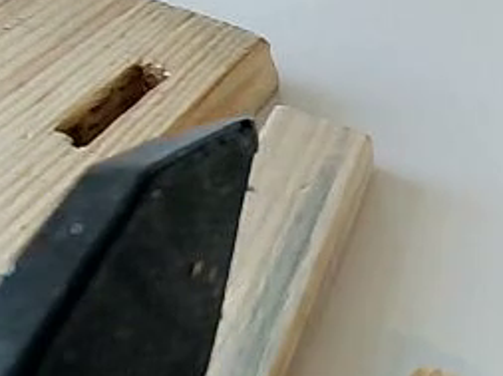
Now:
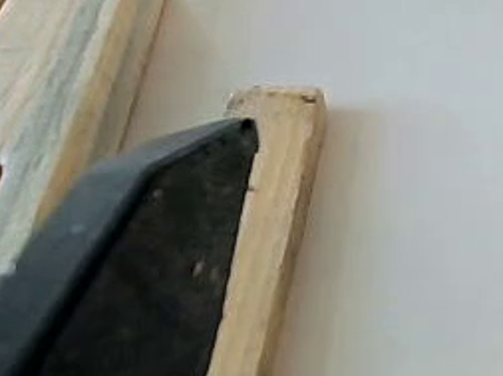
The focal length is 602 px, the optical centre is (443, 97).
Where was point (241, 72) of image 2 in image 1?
[422, 316]
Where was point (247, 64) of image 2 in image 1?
[429, 306]
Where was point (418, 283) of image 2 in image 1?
out of view
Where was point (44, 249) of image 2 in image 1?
on the gripper
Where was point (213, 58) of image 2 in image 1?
[398, 285]
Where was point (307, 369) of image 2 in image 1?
out of view
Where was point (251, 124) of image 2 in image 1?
on the gripper
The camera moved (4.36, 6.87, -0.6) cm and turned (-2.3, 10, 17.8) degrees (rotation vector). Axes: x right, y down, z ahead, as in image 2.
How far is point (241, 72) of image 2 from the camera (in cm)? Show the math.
In image 1: (422, 316)
Lens distortion: small
Without the rotation = (422, 316) rotated by (2.3, -10, -17.8) degrees = (383, 304)
Parallax in y = 304 − 72 = 232 px
Pixels from centre = 304 − 97 = 207 px
Depth = (focal length × move down − pixels from centre × move ahead) / parallax = (602 × 6.87 − 207 × (-0.6)) / 232 = (4135.74 − (-124.2)) / 232 = 4259.94 / 232 = 18.4 cm
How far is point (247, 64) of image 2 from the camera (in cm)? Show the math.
In image 1: (429, 306)
Lens distortion: small
Without the rotation = (429, 306) rotated by (2.3, -10, -17.8) degrees = (386, 292)
Parallax in y = 292 − 64 = 228 px
Pixels from centre = 292 − 97 = 195 px
Depth = (focal length × move down − pixels from centre × move ahead) / parallax = (602 × 6.87 − 195 × (-0.6)) / 228 = (4135.74 − (-117)) / 228 = 4252.74 / 228 = 18.7 cm
